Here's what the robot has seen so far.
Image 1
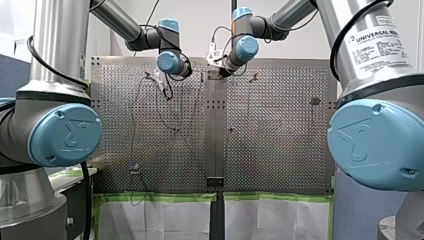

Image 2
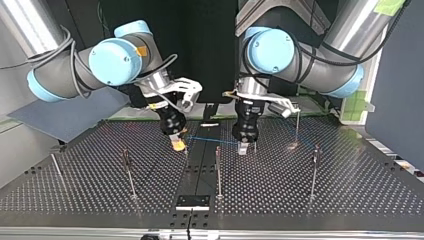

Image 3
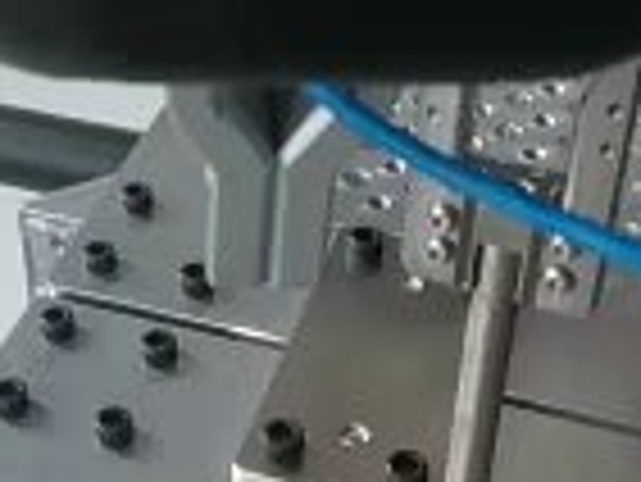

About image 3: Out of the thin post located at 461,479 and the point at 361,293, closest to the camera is the thin post located at 461,479.
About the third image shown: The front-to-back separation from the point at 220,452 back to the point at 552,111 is 12.6 cm.
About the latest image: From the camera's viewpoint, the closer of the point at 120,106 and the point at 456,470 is the point at 456,470.
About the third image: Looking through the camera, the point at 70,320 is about 37.4 cm away.
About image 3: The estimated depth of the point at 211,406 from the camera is 35.6 cm.
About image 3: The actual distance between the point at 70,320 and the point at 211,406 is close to 4.9 cm.
